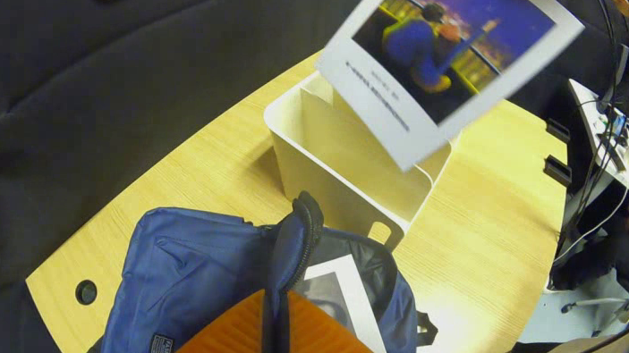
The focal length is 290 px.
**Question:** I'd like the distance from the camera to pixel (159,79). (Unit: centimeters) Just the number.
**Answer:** 39

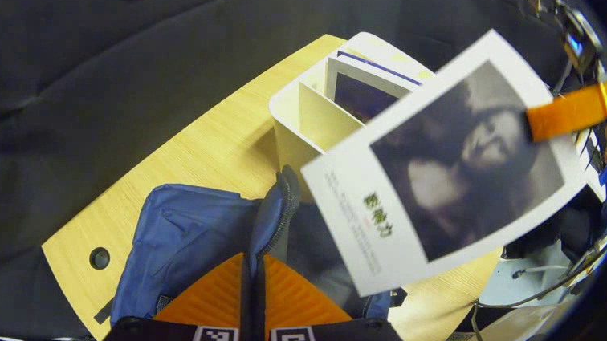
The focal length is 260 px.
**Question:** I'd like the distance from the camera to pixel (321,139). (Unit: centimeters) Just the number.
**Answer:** 49

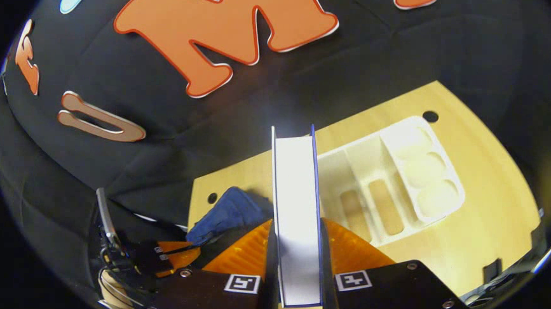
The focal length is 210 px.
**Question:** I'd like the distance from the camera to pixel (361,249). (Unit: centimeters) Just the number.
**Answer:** 10

